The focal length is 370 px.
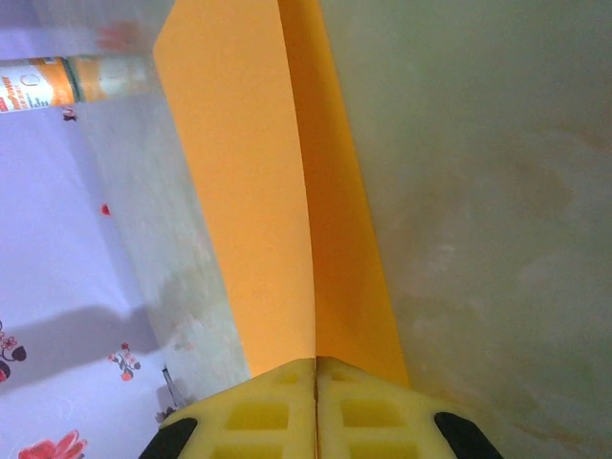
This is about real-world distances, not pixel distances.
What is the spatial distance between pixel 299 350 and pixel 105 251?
647 millimetres

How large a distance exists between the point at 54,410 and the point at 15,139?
45.3cm

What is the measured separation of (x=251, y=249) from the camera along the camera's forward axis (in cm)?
13.4

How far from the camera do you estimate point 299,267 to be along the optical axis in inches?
4.16

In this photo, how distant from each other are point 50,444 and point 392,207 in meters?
0.788

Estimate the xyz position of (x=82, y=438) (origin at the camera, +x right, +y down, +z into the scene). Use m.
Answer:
(-0.391, 0.361, 0.638)

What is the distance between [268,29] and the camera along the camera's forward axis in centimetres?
8.4

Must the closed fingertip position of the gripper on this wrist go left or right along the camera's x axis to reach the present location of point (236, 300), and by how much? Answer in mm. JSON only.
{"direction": "left", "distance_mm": 34}

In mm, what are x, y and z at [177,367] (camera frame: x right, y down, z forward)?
(-174, 182, 491)

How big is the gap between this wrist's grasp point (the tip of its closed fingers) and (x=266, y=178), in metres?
0.055

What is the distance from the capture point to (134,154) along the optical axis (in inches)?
10.72

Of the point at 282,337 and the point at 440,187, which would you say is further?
the point at 282,337

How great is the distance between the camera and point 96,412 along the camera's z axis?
0.649 metres

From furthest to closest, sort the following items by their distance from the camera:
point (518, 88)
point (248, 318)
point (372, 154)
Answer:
point (248, 318) → point (372, 154) → point (518, 88)

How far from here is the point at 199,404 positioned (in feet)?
0.225

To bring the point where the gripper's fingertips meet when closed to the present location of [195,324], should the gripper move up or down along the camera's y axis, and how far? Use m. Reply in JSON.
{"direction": "down", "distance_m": 0.036}

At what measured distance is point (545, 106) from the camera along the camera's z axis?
1.82 inches

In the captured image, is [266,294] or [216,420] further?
[266,294]

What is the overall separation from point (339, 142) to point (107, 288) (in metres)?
0.699

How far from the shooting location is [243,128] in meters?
0.109

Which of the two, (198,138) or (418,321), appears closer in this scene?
(418,321)

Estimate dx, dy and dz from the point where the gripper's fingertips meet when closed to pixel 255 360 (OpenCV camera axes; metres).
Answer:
(-0.026, 0.023, 0.077)

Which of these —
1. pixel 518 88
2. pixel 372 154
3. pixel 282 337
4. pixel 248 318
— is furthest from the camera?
pixel 248 318

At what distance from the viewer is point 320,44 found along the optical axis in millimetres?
75

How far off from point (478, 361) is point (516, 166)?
37 mm

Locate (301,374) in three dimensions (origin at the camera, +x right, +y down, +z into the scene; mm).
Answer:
(-1, 31, 80)

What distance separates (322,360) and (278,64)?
0.227 feet
